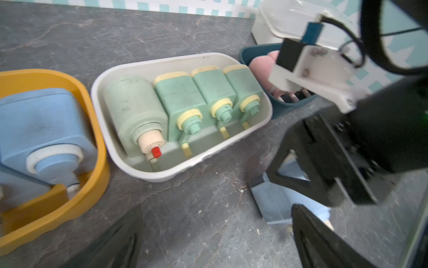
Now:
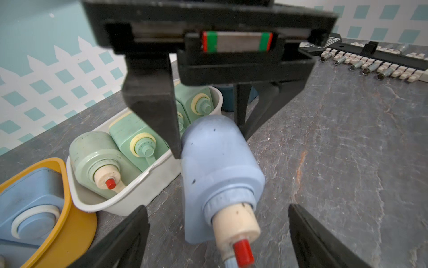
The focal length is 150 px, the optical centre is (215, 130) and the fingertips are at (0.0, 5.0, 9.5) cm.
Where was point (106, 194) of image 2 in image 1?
[132, 152]
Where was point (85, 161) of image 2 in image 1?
[137, 118]
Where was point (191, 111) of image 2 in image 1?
[238, 106]
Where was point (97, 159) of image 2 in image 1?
[149, 120]
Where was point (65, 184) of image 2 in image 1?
[95, 126]
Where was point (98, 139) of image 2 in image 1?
[149, 92]
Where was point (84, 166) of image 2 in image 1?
[135, 123]
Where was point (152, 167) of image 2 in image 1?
[206, 155]
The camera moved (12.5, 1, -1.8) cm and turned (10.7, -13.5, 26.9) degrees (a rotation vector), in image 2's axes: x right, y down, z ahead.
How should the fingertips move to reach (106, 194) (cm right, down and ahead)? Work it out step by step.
In image 1: (132, 152)
Lens distortion: small
Without the rotation = (132, 152) rotated by (-10.7, 13.5, -26.9) degrees = (193, 205)
Shift in x = 193 - 106 = 87 px
Pixels from centre = 193 - 215 = -22 px
Depth = (focal length * move right - pixels from centre * move ahead) / shift = (150 * 12.5 - (-22) * (-1.8)) / 87 = (1875 - 39.6) / 87 = 1835.4 / 87 = 21.1 cm
Right of the camera: about -15.5 cm
Down from the camera: about 8.6 cm
From the fingertips = (right, down, depth) - fingertips = (-15.5, 8.6, 21.1) - (0.0, 5.0, 9.5) = (-15.5, 3.6, 11.6) cm
Would the fingertips close on that exact spot? no
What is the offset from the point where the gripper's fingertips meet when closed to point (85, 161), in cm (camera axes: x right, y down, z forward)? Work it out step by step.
In image 1: (137, 118)
Lens distortion: small
Without the rotation = (137, 118) rotated by (-10.7, 13.5, -26.9) degrees = (184, 172)
Shift in x = 184 - 85 = 99 px
Pixels from centre = 184 - 215 = -31 px
Depth = (focal length * move right - pixels from centre * move ahead) / shift = (150 * 12.5 - (-31) * (-1.8)) / 99 = (1875 - 55.8) / 99 = 1819.2 / 99 = 18.4 cm
Right of the camera: about -16.1 cm
Down from the camera: about 3.6 cm
From the fingertips = (right, down, depth) - fingertips = (-16.1, 3.6, 18.4) - (0.0, 5.0, 9.5) = (-16.1, -1.4, 8.9) cm
Would the fingertips close on that exact spot? no
